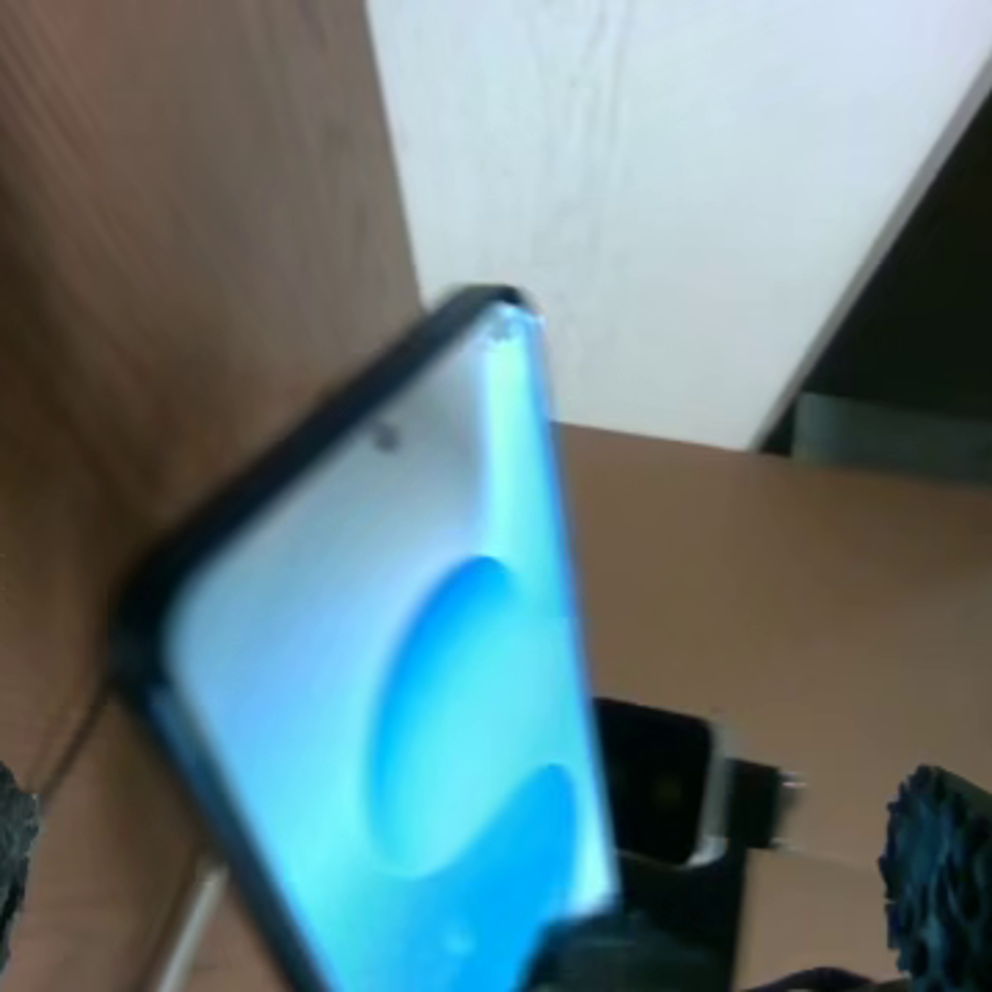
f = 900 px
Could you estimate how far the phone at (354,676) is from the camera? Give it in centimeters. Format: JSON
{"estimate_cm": 10.2}
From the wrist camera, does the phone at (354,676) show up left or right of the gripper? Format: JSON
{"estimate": "left"}
